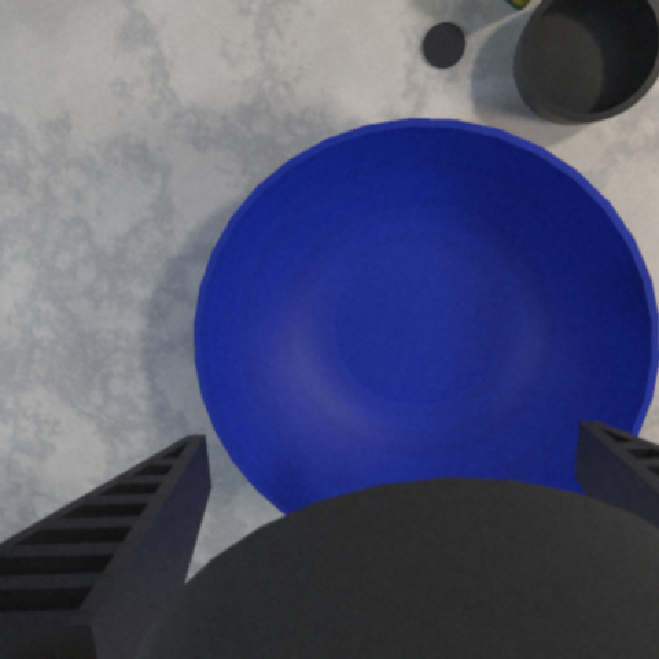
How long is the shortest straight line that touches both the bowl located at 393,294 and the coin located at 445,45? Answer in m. 0.05 meters.
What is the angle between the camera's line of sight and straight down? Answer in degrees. 17°.
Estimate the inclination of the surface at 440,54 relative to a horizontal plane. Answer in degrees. 0°.
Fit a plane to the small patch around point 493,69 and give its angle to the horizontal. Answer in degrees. 0°.
